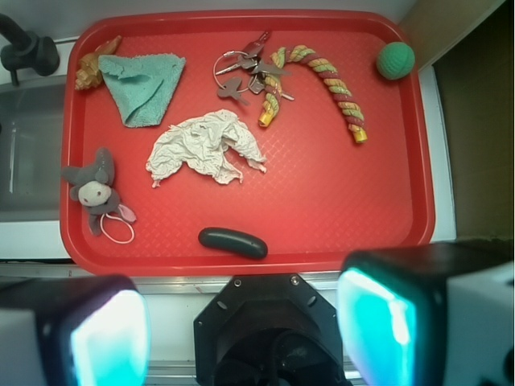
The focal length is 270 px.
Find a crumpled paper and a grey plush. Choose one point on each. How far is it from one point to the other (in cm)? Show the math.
Crumpled paper: at (204, 146), depth: about 28.0 cm
Grey plush: at (95, 191), depth: about 26.3 cm
Offset in the image plane: about 11.9 cm
Depth offset = 28.0 - 26.3 = 1.7 cm
Distance = sqrt(offset in the image plane^2 + depth offset^2) = sqrt(11.9^2 + 1.7^2) = 12.0 cm
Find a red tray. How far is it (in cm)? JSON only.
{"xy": [419, 162], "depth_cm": 29.6}
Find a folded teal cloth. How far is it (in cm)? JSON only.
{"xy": [146, 86], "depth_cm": 29.8}
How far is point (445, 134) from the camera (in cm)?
31.1
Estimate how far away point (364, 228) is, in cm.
29.7
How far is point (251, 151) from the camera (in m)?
0.274
